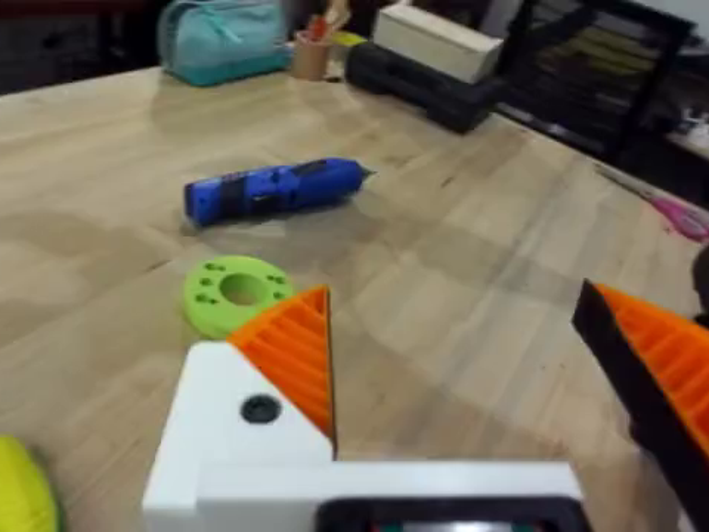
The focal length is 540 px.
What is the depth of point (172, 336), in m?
0.399
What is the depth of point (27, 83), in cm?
215.0
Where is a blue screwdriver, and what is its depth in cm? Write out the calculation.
Pixel: (265, 191)
Edge pixels: (274, 165), (281, 212)
Size in the image = sqrt((281 - 274)^2 + (212 - 165)^2) = 48 px
Physical size: about 4.7 cm
Distance from the camera = focal length * physical size / size in the image = 540 * 4.7 / 48 = 52.9 cm
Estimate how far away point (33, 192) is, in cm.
48.6
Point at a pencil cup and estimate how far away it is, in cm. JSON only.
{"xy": [310, 52], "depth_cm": 84.8}
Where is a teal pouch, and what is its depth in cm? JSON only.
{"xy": [222, 36], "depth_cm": 74.9}
